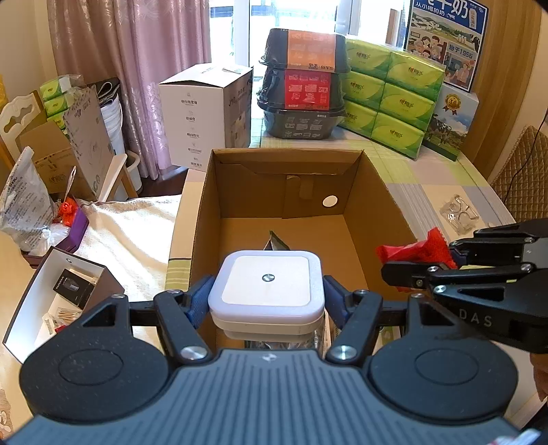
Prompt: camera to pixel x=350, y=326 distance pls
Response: 0.073 m, roughly.

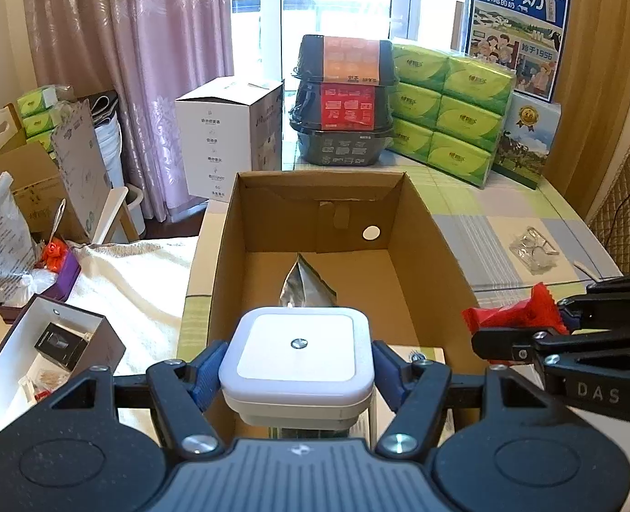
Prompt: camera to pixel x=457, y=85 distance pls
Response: 0.558 m, roughly.

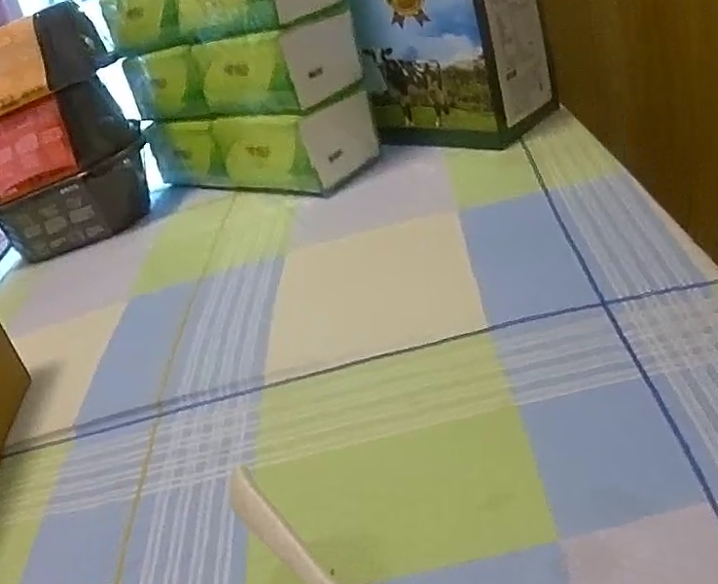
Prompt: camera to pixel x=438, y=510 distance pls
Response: 0.336 m, roughly.

